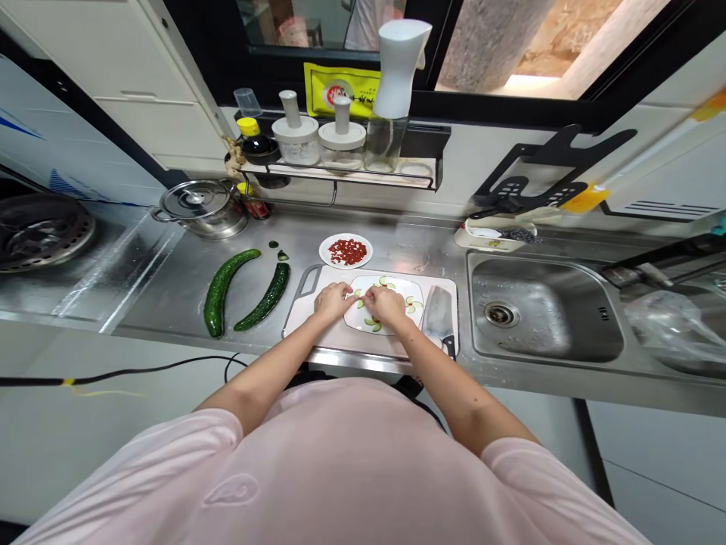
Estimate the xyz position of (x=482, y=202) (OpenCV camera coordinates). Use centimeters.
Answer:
(27.4, -21.6, 56.9)

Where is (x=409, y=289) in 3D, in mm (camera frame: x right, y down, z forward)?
(111, 55, 598)

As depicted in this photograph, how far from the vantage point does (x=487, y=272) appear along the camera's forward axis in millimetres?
842

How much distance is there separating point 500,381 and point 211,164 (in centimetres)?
95.1

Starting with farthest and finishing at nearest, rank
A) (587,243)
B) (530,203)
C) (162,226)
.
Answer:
(587,243) > (162,226) > (530,203)

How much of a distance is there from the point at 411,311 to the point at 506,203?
1.229 ft

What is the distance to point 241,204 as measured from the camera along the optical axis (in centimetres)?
64.4

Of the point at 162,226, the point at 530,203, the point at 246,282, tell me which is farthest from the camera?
the point at 162,226

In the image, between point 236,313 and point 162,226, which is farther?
point 162,226

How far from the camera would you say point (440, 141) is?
0.440m

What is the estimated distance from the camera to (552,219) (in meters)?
0.586

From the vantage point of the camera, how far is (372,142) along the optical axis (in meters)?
0.391

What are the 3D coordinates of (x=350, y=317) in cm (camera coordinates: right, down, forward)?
(-3.0, 13.5, 55.6)

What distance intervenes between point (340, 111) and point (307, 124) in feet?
0.245

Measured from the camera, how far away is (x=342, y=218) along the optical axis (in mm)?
724

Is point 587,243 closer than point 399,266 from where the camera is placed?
No

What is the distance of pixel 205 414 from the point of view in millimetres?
256

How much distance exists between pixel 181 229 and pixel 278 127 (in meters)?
0.521

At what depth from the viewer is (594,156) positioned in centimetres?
46.8

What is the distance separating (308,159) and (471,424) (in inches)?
22.88

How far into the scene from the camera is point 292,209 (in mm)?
724

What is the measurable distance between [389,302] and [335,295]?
0.374 ft

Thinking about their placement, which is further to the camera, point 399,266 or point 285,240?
point 285,240
